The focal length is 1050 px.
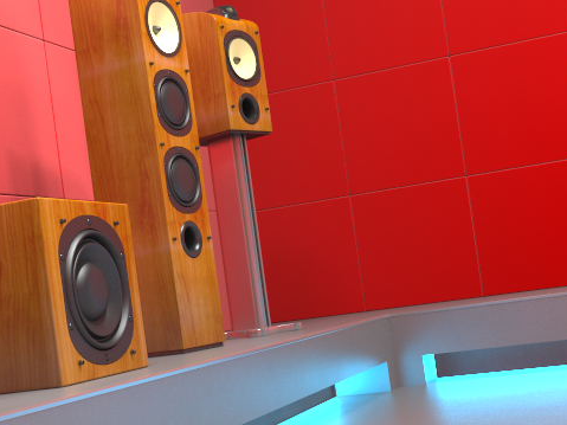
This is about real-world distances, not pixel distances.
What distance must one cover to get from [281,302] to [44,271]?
8.80ft

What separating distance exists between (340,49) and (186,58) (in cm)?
171

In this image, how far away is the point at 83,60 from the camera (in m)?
2.85

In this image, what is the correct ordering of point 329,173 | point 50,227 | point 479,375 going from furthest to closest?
1. point 329,173
2. point 479,375
3. point 50,227

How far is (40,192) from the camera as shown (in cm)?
312

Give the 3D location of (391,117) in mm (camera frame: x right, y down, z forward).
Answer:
(452, -396, 4448)

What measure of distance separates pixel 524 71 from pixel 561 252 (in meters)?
0.74

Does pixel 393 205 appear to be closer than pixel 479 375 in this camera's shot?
No

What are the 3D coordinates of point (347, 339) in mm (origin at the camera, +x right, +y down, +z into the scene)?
(190, 376, 3107)

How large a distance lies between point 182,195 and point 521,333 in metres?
1.32

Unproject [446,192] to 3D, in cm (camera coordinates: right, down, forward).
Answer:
(67, -8, 436)

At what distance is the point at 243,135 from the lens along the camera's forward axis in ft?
11.0

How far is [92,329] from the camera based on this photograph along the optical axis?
207cm

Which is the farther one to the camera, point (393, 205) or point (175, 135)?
point (393, 205)

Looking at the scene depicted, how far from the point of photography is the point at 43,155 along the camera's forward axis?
10.4 feet

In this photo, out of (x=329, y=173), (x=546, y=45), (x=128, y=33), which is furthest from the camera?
(x=329, y=173)

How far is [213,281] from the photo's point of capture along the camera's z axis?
286cm

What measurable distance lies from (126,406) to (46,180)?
1.51 metres

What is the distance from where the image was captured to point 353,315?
13.6 feet

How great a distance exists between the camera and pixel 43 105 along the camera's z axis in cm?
321

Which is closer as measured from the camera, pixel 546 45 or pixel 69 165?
pixel 69 165

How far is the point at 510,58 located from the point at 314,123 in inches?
33.9

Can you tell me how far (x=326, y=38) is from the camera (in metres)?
4.55
